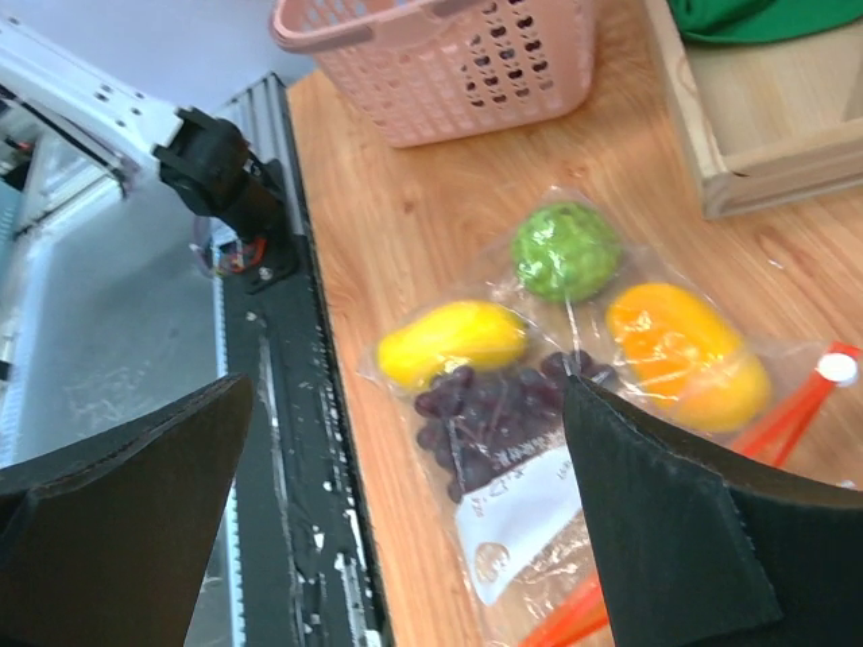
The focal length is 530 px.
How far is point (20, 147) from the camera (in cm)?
115.7
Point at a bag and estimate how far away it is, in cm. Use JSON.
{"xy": [561, 299], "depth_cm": 37.8}
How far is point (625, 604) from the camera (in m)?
0.105
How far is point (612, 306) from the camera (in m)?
0.364
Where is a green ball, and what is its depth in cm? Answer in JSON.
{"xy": [564, 250], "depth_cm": 36.5}
